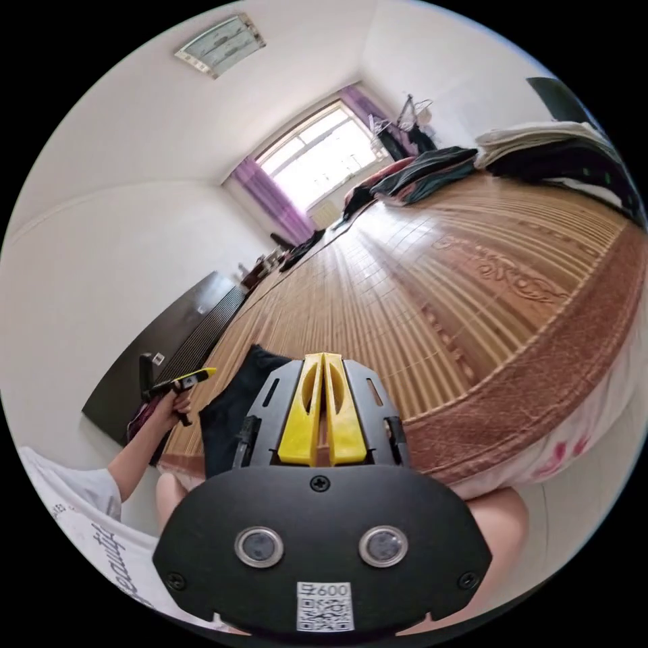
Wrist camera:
Quick check: how far is the point at (x=206, y=225) from the point at (x=194, y=184)?
A. 1.59m
B. 2.76m
C. 0.92m
D. 4.79m

A

Quick check: how far is the point at (x=212, y=245) from the point at (x=198, y=212)?
A. 0.93m
B. 1.69m
C. 3.07m

A

Quick check: how far is the point at (x=255, y=266) from the point at (x=472, y=222)?
A. 2.00m
B. 1.27m
C. 3.15m
D. 0.80m

C

Let me know whether the point at (x=198, y=212) is farther from the camera than 1m.
A. No
B. Yes

B

